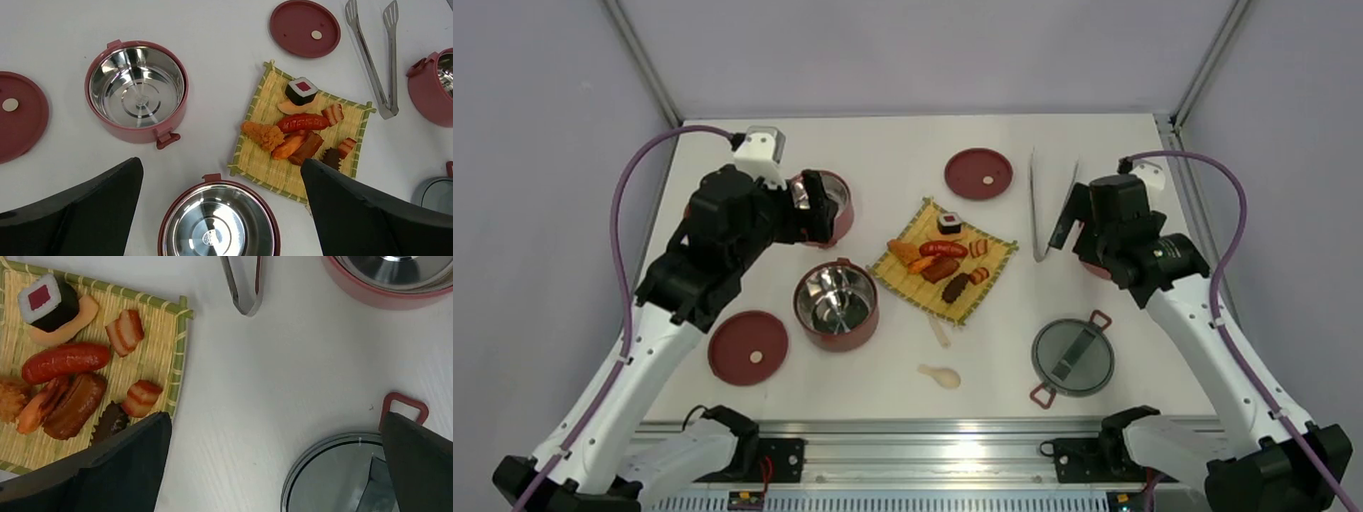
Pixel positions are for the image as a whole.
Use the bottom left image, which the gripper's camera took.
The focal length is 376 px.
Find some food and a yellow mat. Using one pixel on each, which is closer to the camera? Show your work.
Food: at (65, 360), depth ≈ 34.4 cm
Yellow mat: at (3, 339), depth ≈ 38.0 cm
Compare the depths: 34.4 < 38.0
Answer: food
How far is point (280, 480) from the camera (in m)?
0.345
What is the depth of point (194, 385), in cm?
35.5
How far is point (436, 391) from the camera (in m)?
0.320
